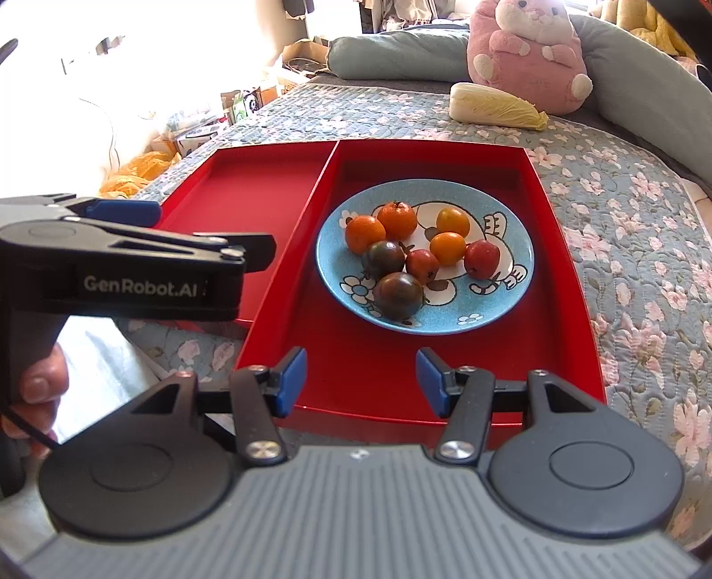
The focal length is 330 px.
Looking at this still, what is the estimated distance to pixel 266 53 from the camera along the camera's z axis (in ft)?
5.850

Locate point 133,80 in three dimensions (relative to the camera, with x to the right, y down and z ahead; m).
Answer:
(-1.029, -0.873, 1.036)

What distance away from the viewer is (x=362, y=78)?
0.838 meters

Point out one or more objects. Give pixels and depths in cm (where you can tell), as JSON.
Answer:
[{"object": "floral quilt", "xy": [645, 232]}, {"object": "napa cabbage", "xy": [494, 106], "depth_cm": 52.8}, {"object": "blue cartoon plate", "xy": [503, 294], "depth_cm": 26.6}, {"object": "pink plush rabbit", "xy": [530, 49], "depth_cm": 54.0}]

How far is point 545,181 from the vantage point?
1.364ft

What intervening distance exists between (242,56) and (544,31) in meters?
1.779

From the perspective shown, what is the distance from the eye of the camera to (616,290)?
269 millimetres

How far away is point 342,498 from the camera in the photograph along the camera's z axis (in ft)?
0.146

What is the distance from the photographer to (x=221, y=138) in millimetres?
619

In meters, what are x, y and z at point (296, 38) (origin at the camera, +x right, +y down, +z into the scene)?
(-0.486, -1.763, 1.983)

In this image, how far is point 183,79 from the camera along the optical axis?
129.7cm

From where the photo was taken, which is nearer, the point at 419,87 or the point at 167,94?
the point at 419,87

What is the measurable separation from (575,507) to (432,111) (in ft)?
2.349

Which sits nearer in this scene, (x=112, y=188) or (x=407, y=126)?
(x=407, y=126)

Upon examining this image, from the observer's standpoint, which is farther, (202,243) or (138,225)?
(138,225)

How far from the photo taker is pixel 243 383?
8.4 centimetres

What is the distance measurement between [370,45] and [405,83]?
159 millimetres

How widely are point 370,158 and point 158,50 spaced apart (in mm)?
1509
